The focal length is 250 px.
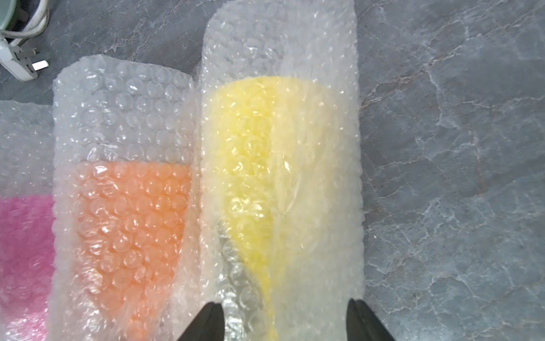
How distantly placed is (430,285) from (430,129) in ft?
0.331

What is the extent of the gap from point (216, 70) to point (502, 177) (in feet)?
0.632

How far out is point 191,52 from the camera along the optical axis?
0.253m

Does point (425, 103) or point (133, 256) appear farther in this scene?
point (425, 103)

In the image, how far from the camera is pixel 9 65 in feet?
1.001

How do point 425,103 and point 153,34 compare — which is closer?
point 425,103

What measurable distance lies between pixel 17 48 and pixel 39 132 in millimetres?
202

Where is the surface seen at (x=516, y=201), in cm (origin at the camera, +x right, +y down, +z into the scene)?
(15.7, 1.9, 15.0)

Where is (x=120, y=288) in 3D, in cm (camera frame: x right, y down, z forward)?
(-8.6, 6.2, 14.5)

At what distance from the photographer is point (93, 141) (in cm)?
15.0

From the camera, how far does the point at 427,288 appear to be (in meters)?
0.161

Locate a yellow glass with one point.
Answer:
(244,151)

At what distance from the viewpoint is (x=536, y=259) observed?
14.4 cm

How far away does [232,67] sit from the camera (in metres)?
0.142

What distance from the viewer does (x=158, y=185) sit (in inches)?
6.30

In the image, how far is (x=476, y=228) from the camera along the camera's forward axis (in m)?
0.156

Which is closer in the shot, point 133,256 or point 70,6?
point 133,256

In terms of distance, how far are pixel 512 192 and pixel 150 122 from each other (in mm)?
236
